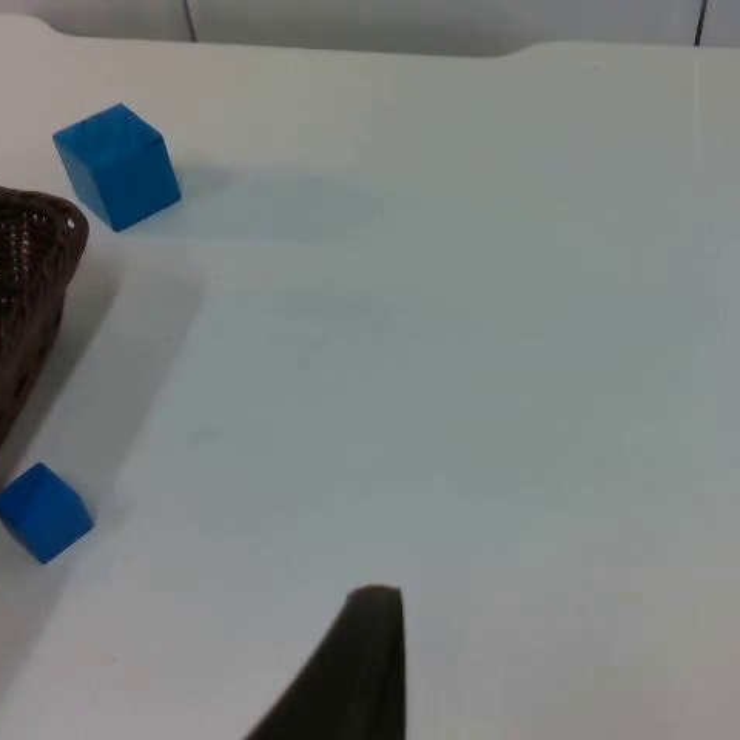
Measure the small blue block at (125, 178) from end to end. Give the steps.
Physical size ≈ 6.9 cm
Opposite edges: (95, 114), (144, 217)
Apparent size = √((144 - 95)² + (217 - 114)²) = 114 px
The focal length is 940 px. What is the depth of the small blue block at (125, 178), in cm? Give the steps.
Distance = focal length × physical size / apparent size = 940 × 6.9 / 114 = 56.9 cm
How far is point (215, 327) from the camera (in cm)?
54.3
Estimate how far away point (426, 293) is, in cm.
56.1
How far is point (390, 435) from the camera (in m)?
0.49
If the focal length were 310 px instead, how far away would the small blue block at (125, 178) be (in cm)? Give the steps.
Distance = focal length × physical size / apparent size = 310 × 6.9 / 114 = 18.8 cm
